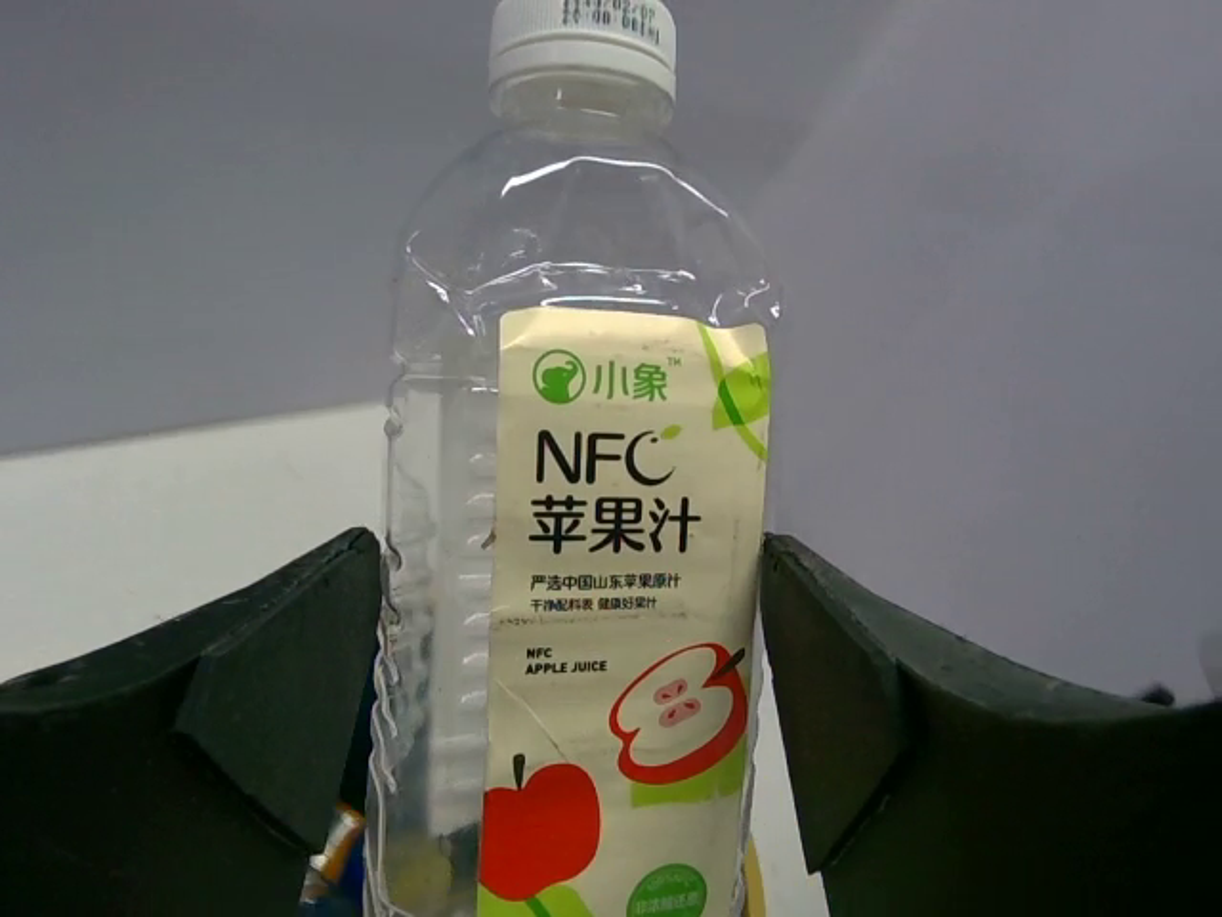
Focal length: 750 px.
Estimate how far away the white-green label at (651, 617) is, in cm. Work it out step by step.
True size ≈ 4.6 cm
Edges: (494, 611), (753, 621)
Size in pixels = √((753 - 494)² + (621 - 611)²) = 259 px
Depth = focal length · true size / size in pixels = 750 · 4.6 / 259 = 13.3 cm
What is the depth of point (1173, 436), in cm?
62.5
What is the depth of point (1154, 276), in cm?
61.3
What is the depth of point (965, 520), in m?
0.762
